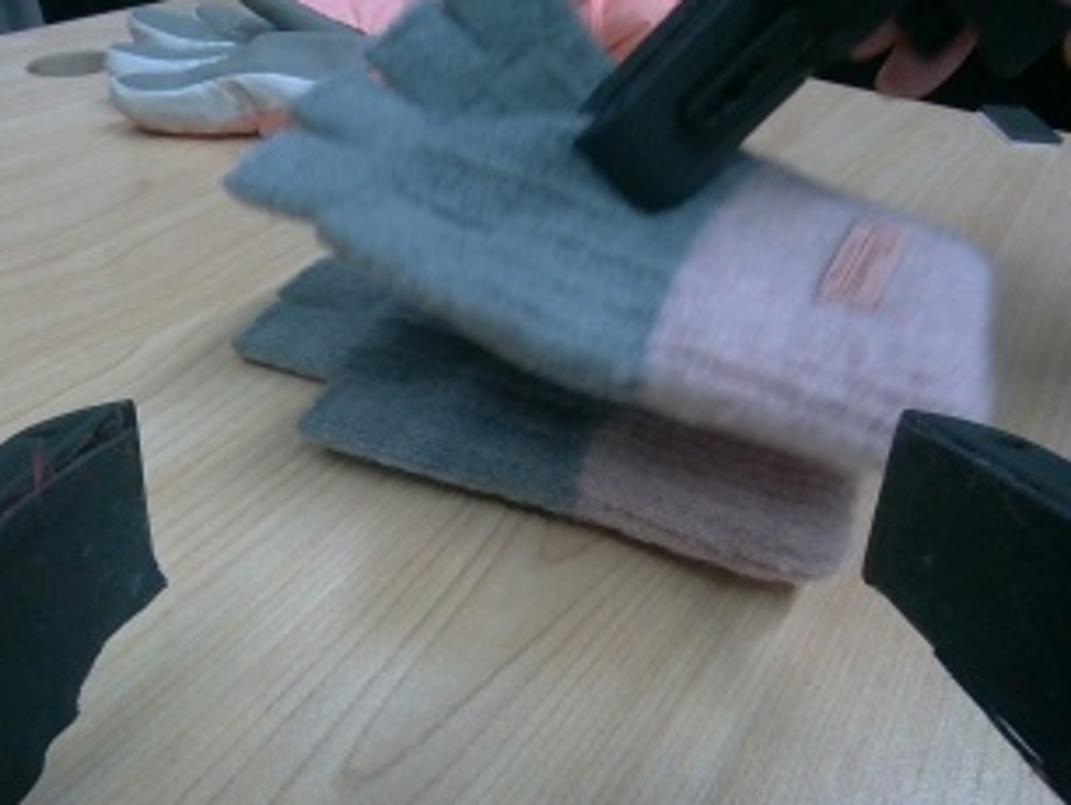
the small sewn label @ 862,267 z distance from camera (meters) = 0.139
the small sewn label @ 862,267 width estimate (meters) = 0.010
